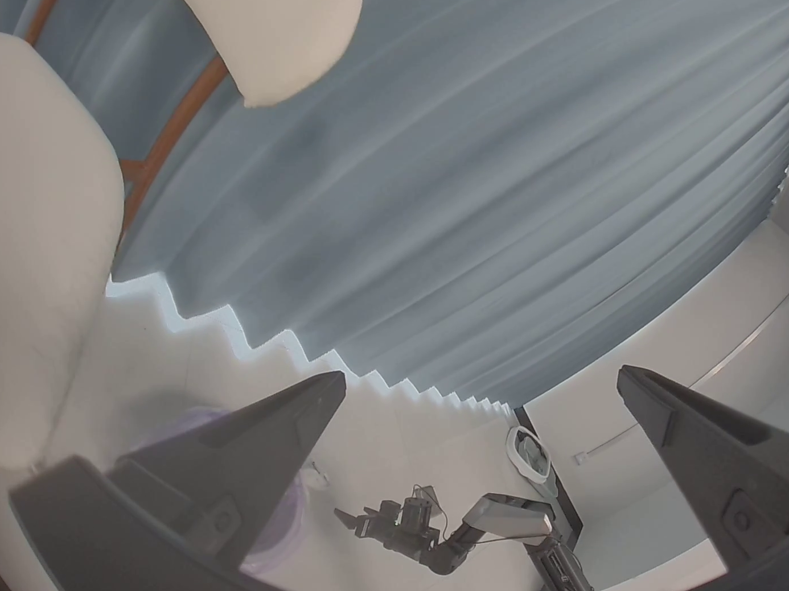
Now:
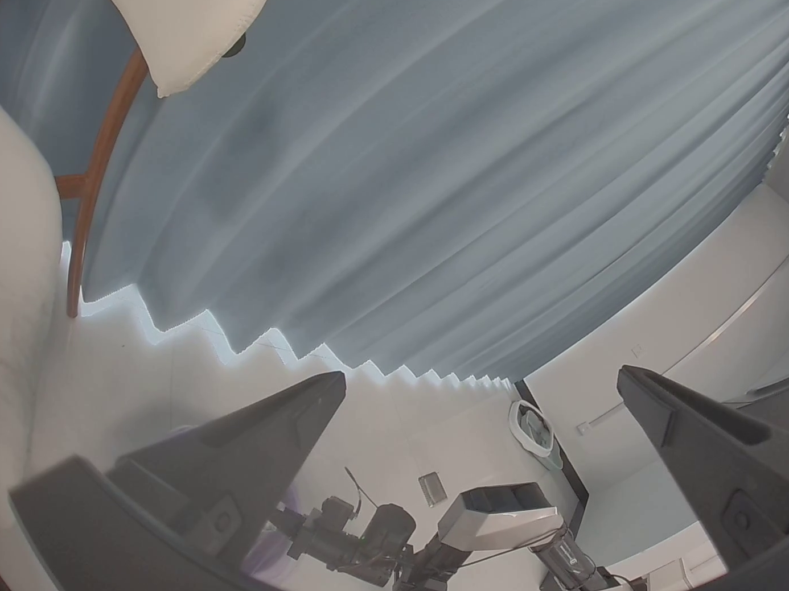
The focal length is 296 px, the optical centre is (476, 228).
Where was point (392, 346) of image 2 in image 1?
[398, 358]
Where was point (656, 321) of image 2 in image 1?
[658, 353]
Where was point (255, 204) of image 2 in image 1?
[296, 209]
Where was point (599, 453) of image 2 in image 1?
[596, 483]
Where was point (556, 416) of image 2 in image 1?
[554, 445]
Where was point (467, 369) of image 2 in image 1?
[469, 389]
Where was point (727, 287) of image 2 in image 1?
[730, 321]
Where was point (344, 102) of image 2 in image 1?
[386, 127]
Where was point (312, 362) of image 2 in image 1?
[321, 365]
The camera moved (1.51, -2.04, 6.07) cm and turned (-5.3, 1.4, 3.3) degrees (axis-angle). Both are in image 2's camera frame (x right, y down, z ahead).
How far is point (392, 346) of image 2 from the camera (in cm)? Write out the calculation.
Same point in image 1: (398, 358)
Lens distortion: too large to triangulate
Depth ≈ 96.7 cm
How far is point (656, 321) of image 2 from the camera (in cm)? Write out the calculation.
Same point in image 1: (658, 353)
Lens distortion: too large to triangulate
Depth ≈ 206.2 cm
